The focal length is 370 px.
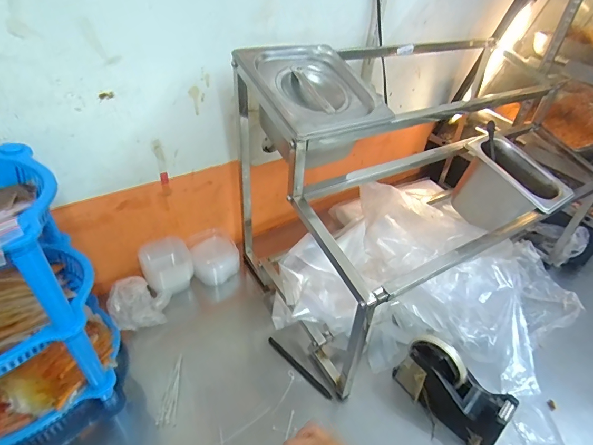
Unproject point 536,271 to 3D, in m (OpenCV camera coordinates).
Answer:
(0.522, 0.106, 0.766)

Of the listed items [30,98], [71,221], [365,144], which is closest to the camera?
[30,98]

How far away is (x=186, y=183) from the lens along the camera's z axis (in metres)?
0.656

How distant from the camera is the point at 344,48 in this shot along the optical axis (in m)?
0.677

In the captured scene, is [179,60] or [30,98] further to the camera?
[179,60]

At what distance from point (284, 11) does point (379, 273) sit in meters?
0.432

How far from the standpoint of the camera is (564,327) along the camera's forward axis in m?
0.647

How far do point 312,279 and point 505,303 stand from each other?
34.9cm

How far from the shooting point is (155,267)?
2.201ft

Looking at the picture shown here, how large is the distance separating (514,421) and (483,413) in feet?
0.315

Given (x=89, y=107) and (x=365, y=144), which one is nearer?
(x=89, y=107)

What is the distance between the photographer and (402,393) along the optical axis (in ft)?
1.853

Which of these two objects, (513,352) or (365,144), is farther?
(365,144)

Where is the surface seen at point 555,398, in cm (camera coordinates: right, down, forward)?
(41.5, 28.1, 56.2)

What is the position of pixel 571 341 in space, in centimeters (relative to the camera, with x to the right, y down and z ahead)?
(50.8, 21.9, 64.7)

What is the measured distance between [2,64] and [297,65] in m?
0.342

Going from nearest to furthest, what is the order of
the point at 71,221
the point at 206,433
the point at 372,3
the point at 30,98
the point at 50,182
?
the point at 50,182, the point at 30,98, the point at 206,433, the point at 71,221, the point at 372,3

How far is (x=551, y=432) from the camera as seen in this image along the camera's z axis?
1.717ft

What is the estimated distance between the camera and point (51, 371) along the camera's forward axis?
551 millimetres

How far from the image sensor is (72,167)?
0.529 meters

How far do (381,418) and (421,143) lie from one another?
736 millimetres

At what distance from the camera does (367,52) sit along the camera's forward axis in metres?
0.674

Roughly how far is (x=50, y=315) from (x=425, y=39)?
1.110 meters
